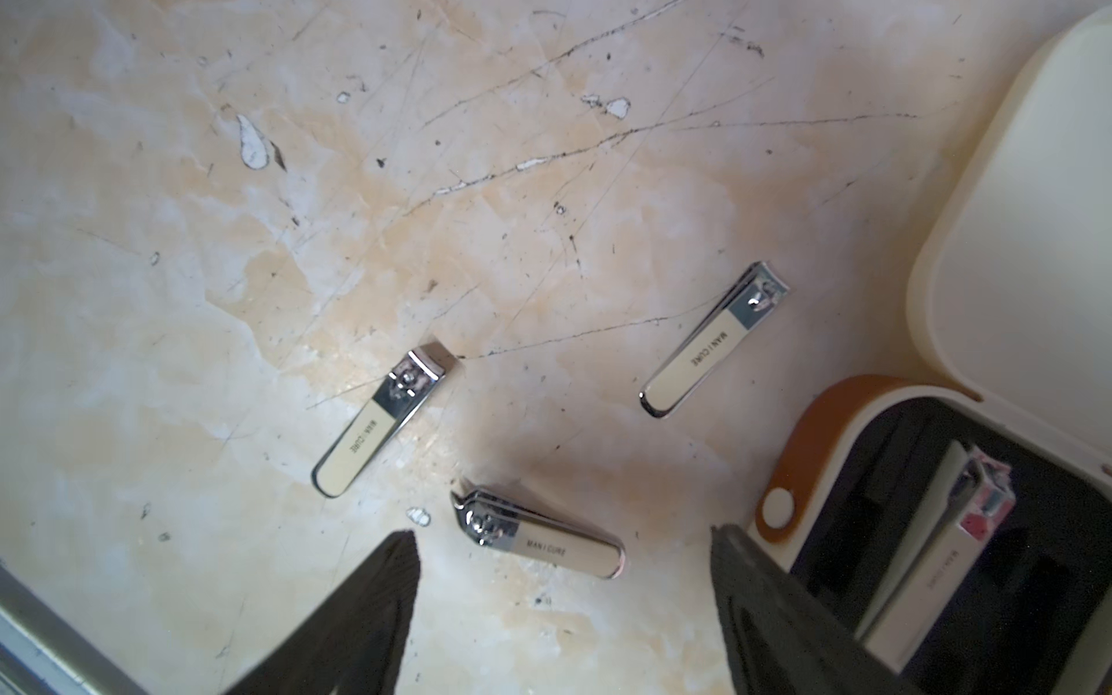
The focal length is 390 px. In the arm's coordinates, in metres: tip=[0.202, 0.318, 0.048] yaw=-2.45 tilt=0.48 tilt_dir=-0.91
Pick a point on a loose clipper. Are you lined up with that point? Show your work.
Loose clipper: at (539, 536)
Going straight down, the gripper lands at: (556, 503)
Gap right in the picture ≈ -0.005 m
Gap up in the picture ≈ -0.010 m
Picture right, in the arm's axes = (cos(yaw), sin(yaw)) = (cos(-2.45), sin(-2.45)) = (-0.770, -0.638)
Picture up, in the arm's axes = (-sin(yaw), cos(yaw)) = (0.638, -0.770)
Move = gap right * picture right + gap up * picture up = -0.005 * (-0.770, -0.638) + (-0.010) * (0.638, -0.770) = (-0.003, 0.011) m
New position = tip + move = (0.202, 0.318) + (-0.003, 0.011) = (0.199, 0.329) m
Length of the move = sqrt((-0.003)^2 + 0.011^2) = 0.011 m
Lined up (within 0.02 m)? 0.011 < 0.02, so yes
